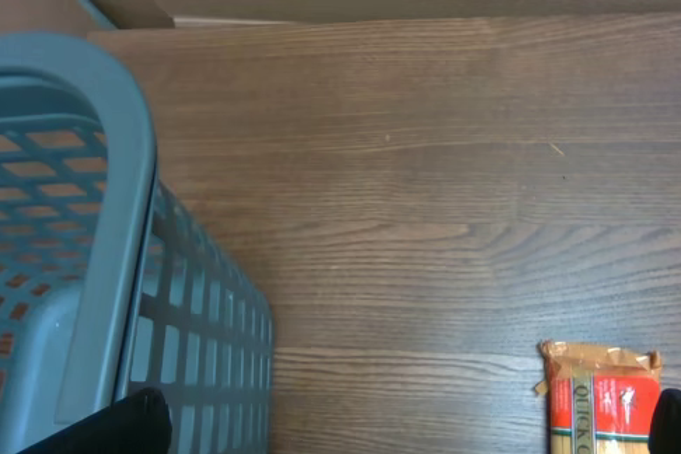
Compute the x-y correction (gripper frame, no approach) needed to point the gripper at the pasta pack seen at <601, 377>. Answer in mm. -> 157 millimeters to the right, then 174 millimeters down
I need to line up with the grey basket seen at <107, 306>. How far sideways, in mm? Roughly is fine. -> 97 millimeters to the left
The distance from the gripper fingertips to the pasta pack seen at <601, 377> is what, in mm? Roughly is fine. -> 313 millimeters
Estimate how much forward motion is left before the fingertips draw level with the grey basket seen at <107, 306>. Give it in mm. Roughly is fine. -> 55 millimeters
